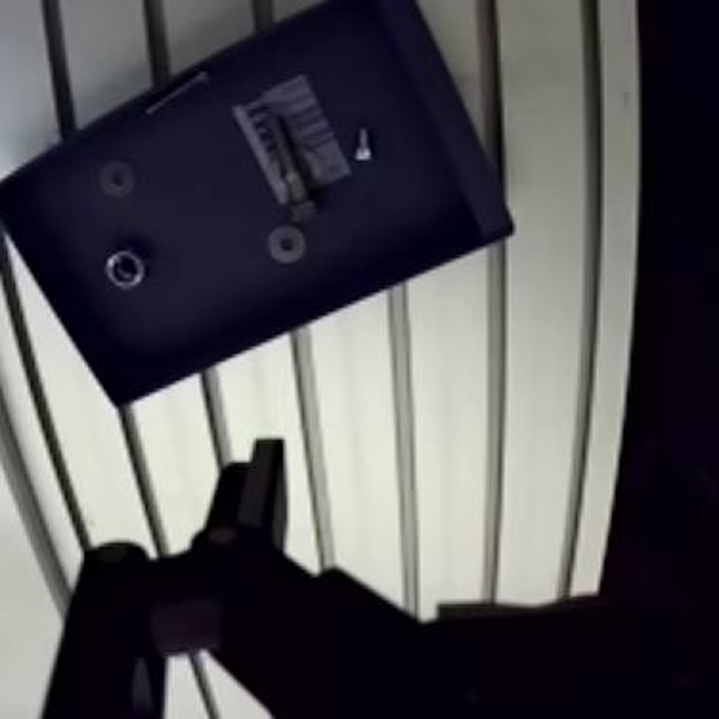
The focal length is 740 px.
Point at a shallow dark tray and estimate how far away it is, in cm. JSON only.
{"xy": [410, 152], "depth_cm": 32.3}
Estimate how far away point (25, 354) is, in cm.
37.8
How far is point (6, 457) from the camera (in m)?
0.392
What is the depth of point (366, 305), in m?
0.361
